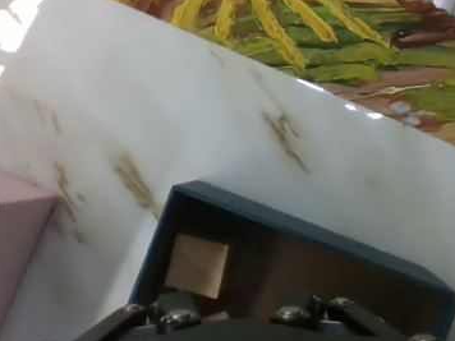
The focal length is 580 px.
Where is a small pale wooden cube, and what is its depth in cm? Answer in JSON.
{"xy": [200, 254], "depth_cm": 32.0}
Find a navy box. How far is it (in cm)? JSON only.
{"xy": [285, 254], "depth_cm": 34.5}
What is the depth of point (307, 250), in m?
0.344
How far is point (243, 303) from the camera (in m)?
0.346
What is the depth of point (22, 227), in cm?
32.3
